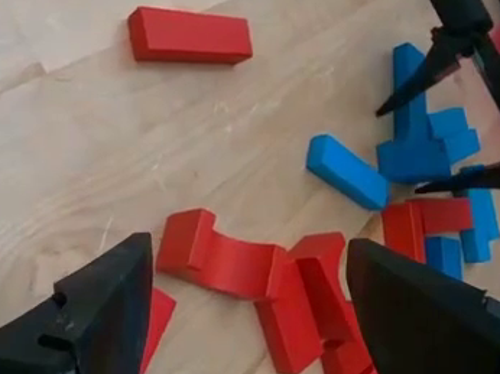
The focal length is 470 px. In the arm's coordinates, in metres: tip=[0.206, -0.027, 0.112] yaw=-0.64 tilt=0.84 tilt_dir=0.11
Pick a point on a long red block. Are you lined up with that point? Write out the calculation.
Long red block: pixel (233, 267)
Where the gripper would land if lowered straight down: (51, 266)
Error right in the picture ≈ 0.091 m
Error up in the picture ≈ -0.001 m
Picture right, in the arm's axes = (cos(yaw), sin(yaw)) = (cos(-0.64), sin(-0.64)) = (0.802, -0.597)
Picture up, in the arm's axes = (-sin(yaw), cos(yaw)) = (0.597, 0.802)
Move = error right × picture right + error up × picture up = 0.091 × (0.802, -0.597) + (-0.001) × (0.597, 0.802) = (0.072, -0.055) m
Goal = tip + move = (0.206, -0.027) + (0.072, -0.055) = (0.278, -0.082) m
Length of the move = √(0.072² + (-0.055)²) = 0.091 m
Lined up (within 0.02 m)? 0.091 ≥ 0.02, so no
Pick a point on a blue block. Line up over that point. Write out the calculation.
Blue block: pixel (333, 162)
Where the gripper would land if lowered straight down: (51, 266)
Error right in the picture ≈ 0.184 m
Error up in the picture ≈ 0.071 m
Picture right, in the arm's axes = (cos(yaw), sin(yaw)) = (cos(-0.64), sin(-0.64)) = (0.802, -0.597)
Picture up, in the arm's axes = (-sin(yaw), cos(yaw)) = (0.597, 0.802)
Move = error right × picture right + error up × picture up = 0.184 × (0.802, -0.597) + 0.071 × (0.597, 0.802) = (0.190, -0.053) m
Goal = tip + move = (0.206, -0.027) + (0.190, -0.053) = (0.396, -0.080) m
Length of the move = √(0.190² + (-0.053)²) = 0.197 m
Lined up before the move (within 0.02 m)? 0.197 ≥ 0.02, so no
